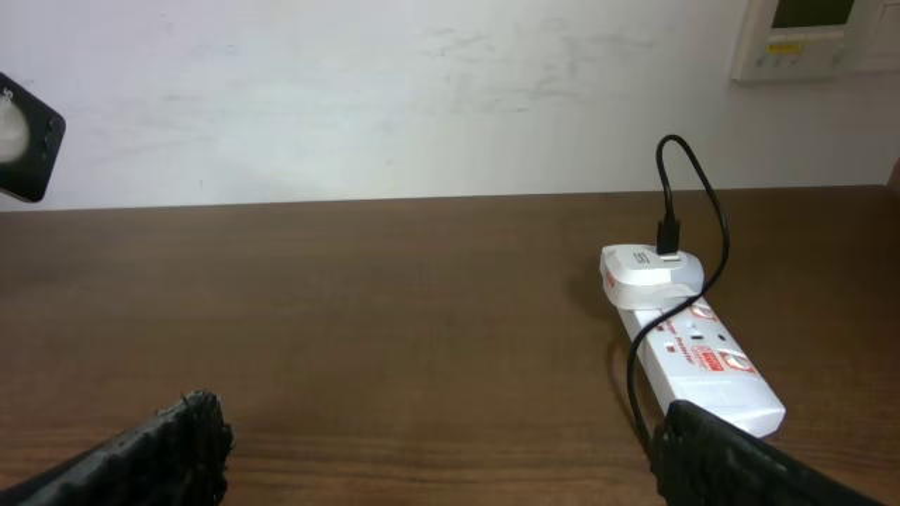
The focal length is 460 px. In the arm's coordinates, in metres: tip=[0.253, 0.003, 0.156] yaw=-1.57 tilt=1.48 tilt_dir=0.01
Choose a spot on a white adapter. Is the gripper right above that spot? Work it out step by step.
White adapter: pixel (698, 366)
Where the gripper would land: below the picture
Offset right in the picture ≈ 0.156 m
Offset up in the picture ≈ 0.157 m
Picture right, in the arm's axes = (cos(yaw), sin(yaw)) = (cos(-1.57), sin(-1.57)) = (0.001, -1.000)
Picture up, in the arm's axes = (-sin(yaw), cos(yaw)) = (1.000, 0.001)
Move = offset right · picture right + offset up · picture up = 0.156 · (0.001, -1.000) + 0.157 · (1.000, 0.001) = (0.157, -0.156) m
Target = tip + move = (0.253, 0.003) + (0.157, -0.156) = (0.410, -0.153) m
Length of the move = √(0.157² + (-0.156)²) = 0.221 m
Lined up (within 0.02 m)? 0.221 ≥ 0.02, so no
